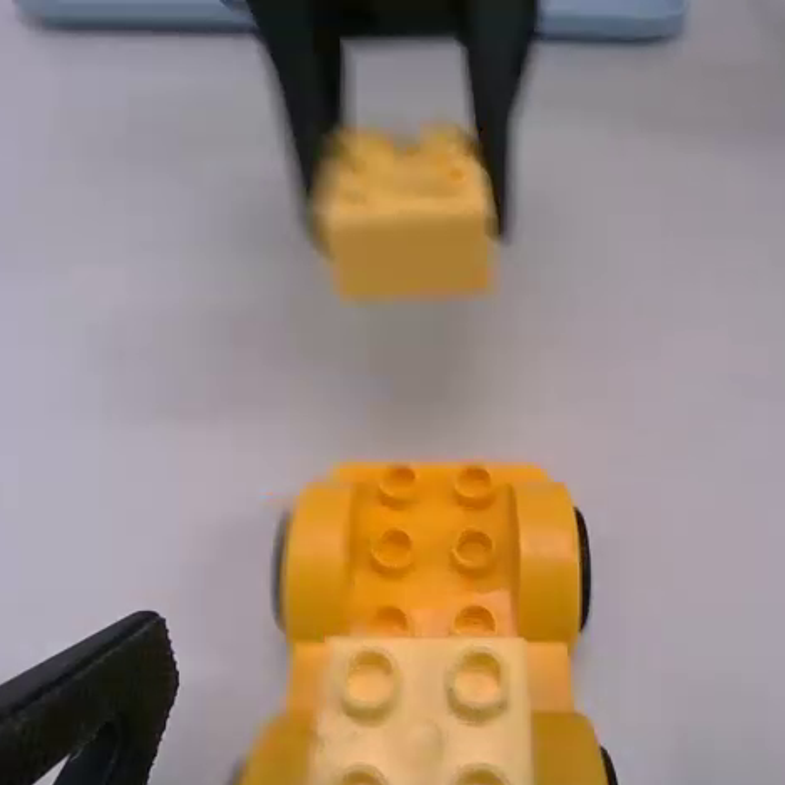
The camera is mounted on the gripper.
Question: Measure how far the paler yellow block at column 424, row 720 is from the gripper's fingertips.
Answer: The paler yellow block at column 424, row 720 is 15 mm away.

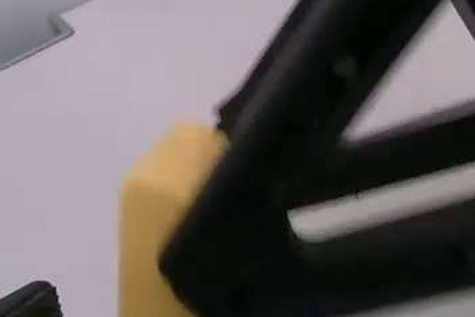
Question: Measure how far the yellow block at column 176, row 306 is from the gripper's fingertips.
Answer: The yellow block at column 176, row 306 is 37 mm away.

